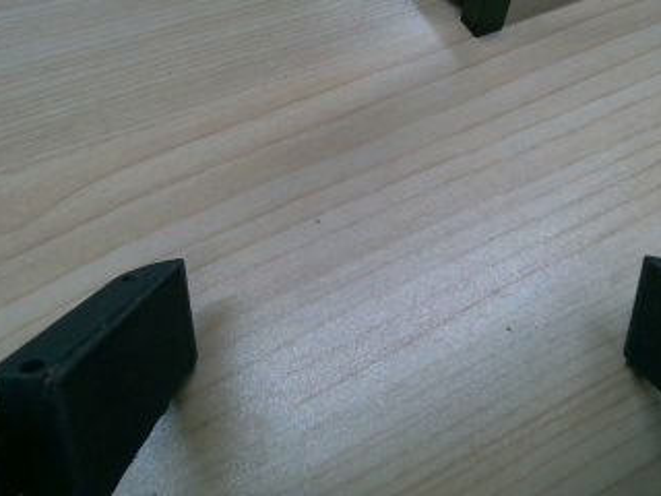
Give me the depth of the spot at pixel (21,89).
A) 17.0 centimeters B) 8.9 centimeters
Answer: A) 17.0 centimeters
In three-dimensional space, how far apart are the spot at pixel (465,230) and the spot at pixel (124,32)?
A) 15.3 centimeters B) 29.6 centimeters
Answer: A) 15.3 centimeters
quick q: the spot at pixel (36,170) under 30 centimeters from the cam?
A) Yes B) No
Answer: A) Yes
Compute the depth of the spot at pixel (478,114) in camera coordinates.
A) 15.5 centimeters B) 33.4 centimeters
Answer: A) 15.5 centimeters
